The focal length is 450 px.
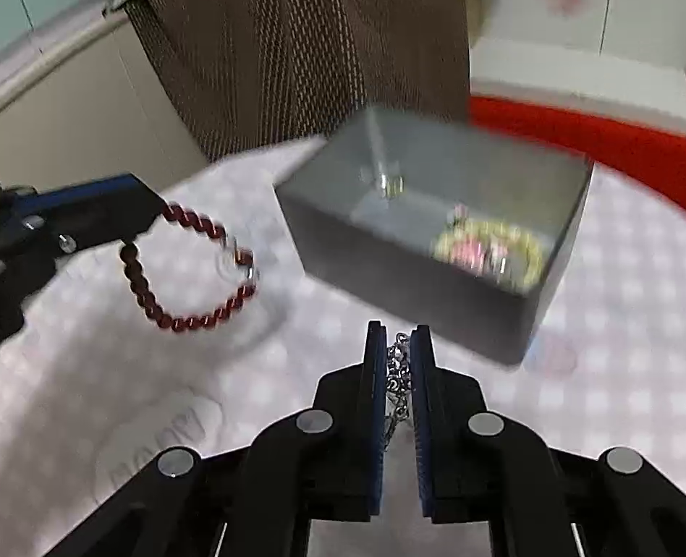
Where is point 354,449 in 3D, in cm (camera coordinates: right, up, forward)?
(0.1, -3.2, 8.0)

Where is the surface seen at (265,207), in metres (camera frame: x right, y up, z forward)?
(-0.057, 0.052, 0.324)

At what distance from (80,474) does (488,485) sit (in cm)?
24.3

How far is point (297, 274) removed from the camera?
0.280 metres

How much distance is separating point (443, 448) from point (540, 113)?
1.035 metres

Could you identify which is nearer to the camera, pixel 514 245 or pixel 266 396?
pixel 266 396

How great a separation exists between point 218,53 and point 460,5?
0.508 meters

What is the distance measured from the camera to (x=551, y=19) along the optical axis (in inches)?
39.59

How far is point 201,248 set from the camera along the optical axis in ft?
1.017

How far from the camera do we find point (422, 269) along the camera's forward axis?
19.1 cm

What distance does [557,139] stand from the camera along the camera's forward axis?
0.942 meters

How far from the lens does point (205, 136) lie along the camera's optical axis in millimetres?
934

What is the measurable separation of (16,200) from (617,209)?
0.332 metres

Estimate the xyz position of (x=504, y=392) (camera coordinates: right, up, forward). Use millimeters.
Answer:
(78, -58, 206)

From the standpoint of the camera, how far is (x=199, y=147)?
978 millimetres

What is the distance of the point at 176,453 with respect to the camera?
74mm

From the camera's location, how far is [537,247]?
9.76 inches

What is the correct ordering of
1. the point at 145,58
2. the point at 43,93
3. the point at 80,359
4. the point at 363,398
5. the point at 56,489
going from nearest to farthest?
the point at 363,398
the point at 56,489
the point at 80,359
the point at 43,93
the point at 145,58

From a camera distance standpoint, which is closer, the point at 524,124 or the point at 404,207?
the point at 404,207

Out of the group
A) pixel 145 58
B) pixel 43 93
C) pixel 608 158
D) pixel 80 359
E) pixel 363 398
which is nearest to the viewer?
pixel 363 398

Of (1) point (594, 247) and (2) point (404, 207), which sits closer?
(1) point (594, 247)

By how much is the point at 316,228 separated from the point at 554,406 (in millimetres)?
148

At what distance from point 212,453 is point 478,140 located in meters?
0.222
